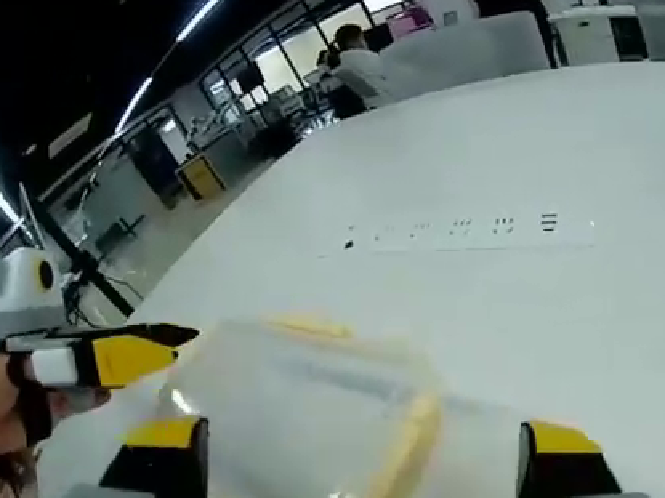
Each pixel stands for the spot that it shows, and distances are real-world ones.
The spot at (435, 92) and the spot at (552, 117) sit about 44.6 centimeters from each other.
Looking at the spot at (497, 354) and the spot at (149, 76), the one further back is the spot at (149, 76).
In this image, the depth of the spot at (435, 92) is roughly 77.3 centimeters.
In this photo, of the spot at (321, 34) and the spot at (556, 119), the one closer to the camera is the spot at (556, 119).
